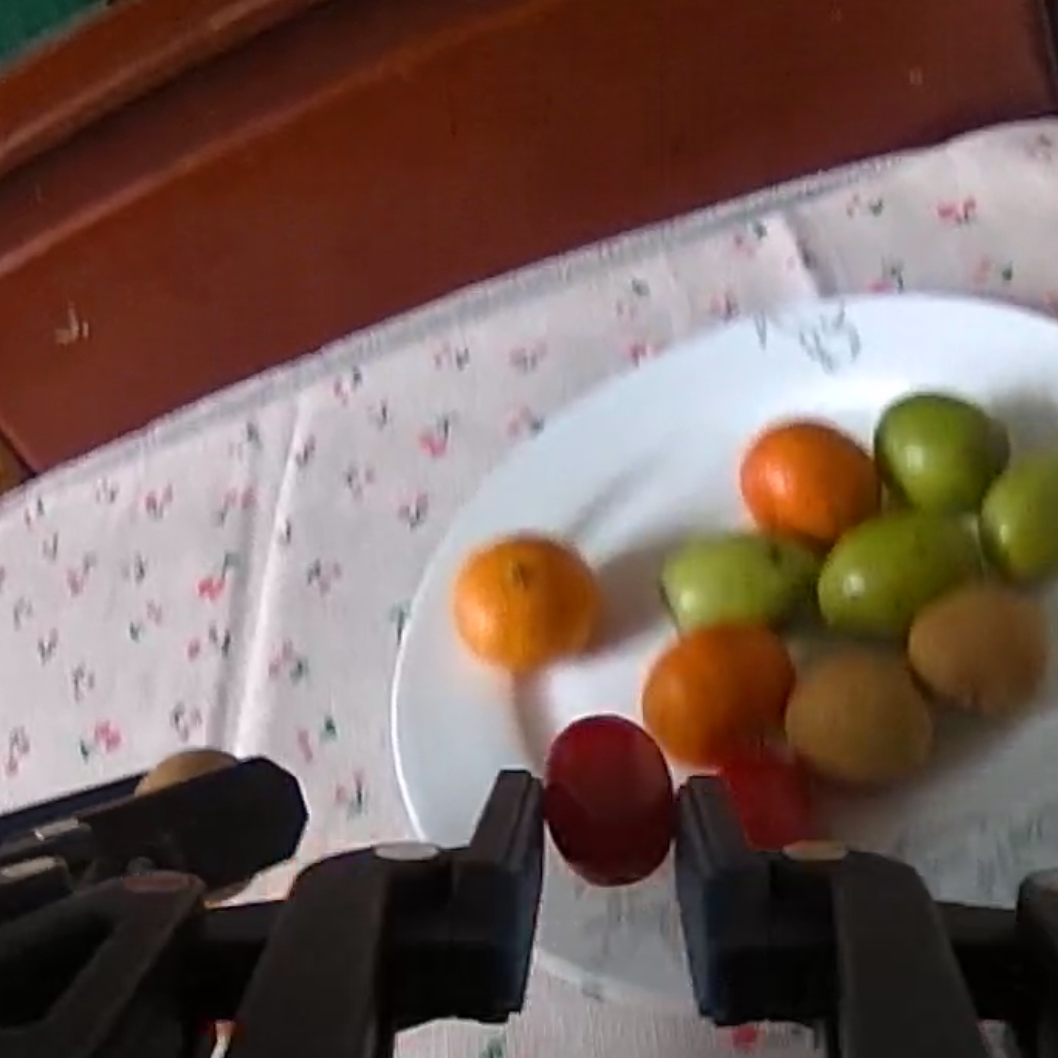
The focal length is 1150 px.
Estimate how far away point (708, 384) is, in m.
0.325
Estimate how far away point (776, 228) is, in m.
0.381
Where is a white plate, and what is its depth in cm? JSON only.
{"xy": [631, 470], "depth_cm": 31.8}
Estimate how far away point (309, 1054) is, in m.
0.065
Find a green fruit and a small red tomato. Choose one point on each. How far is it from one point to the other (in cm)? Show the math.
Green fruit: at (941, 448), depth ≈ 25.3 cm
Small red tomato: at (614, 812), depth ≈ 13.9 cm
Difference across the image ≈ 9.2 cm
Depth difference = 25.3 - 13.9 = 11.4 cm
Distance = √(difference across the image² + depth difference²) = √(9.2² + 11.4²) = 14.6 cm
